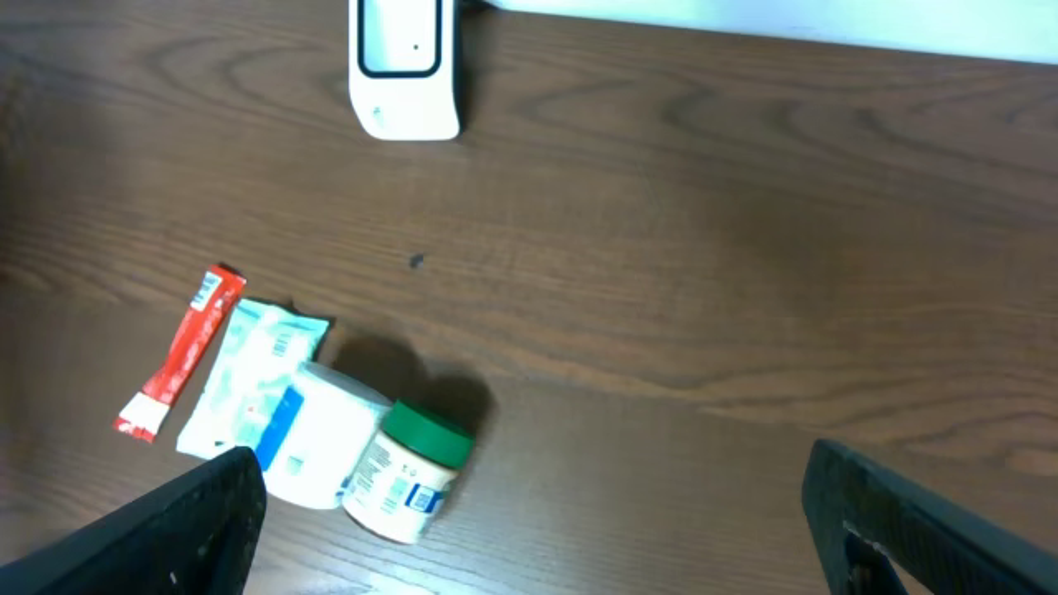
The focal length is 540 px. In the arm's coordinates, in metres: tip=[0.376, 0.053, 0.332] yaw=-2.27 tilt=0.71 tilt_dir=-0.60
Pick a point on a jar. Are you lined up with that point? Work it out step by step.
Jar: pixel (405, 480)
Where the gripper would land if it went straight down: (563, 460)
Offset right in the picture ≈ -0.107 m
Offset up in the picture ≈ -0.013 m
Picture right, in the arm's axes = (cos(yaw), sin(yaw)) = (cos(-2.27), sin(-2.27)) = (-0.644, -0.765)
Picture up, in the arm's axes = (-sin(yaw), cos(yaw)) = (0.765, -0.644)
Move = offset right × picture right + offset up × picture up = -0.107 × (-0.644, -0.765) + (-0.013) × (0.765, -0.644) = (0.059, 0.090) m
Target = tip + move = (0.376, 0.053) + (0.059, 0.090) = (0.435, 0.143) m
Distance to move = √(0.059² + 0.090²) = 0.108 m
Lined up (within 0.02 m)? 0.108 ≥ 0.02, so no
